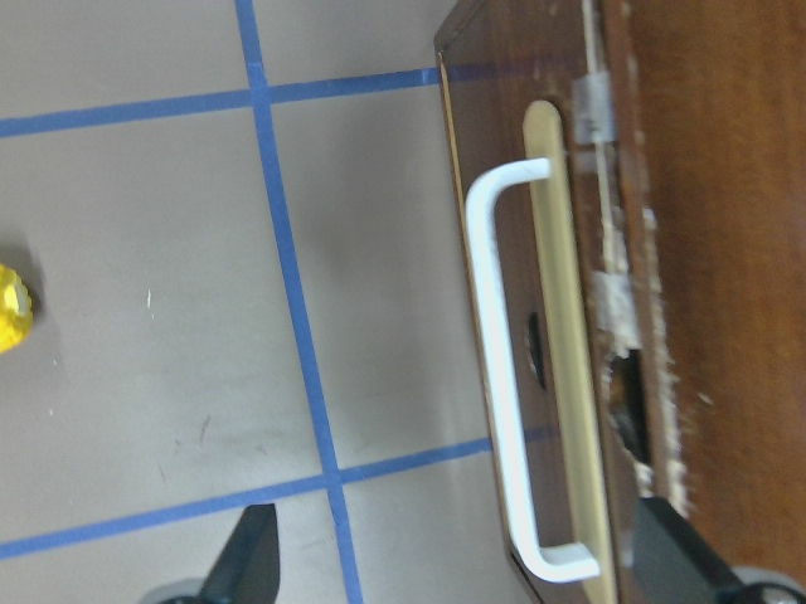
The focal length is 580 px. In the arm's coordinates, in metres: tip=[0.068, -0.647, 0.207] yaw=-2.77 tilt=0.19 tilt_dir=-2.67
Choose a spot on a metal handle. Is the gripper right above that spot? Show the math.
Metal handle: at (567, 563)
Going straight down, the gripper lands at: (366, 364)
Error right in the picture ≈ 0.062 m
Error up in the picture ≈ -0.054 m
Picture right, in the arm's axes = (cos(yaw), sin(yaw)) = (cos(-2.77), sin(-2.77)) = (-0.932, -0.363)
Picture up, in the arm's axes = (-sin(yaw), cos(yaw)) = (0.363, -0.932)
Move = error right · picture right + error up · picture up = 0.062 · (-0.932, -0.363) + (-0.054) · (0.363, -0.932) = (-0.077, 0.028) m
New position = tip + move = (0.068, -0.647) + (-0.077, 0.028) = (-0.009, -0.619) m
Length of the move = √((-0.077)² + 0.028²) = 0.082 m
Lined up (within 0.02 m)? 0.082 ≥ 0.02, so no
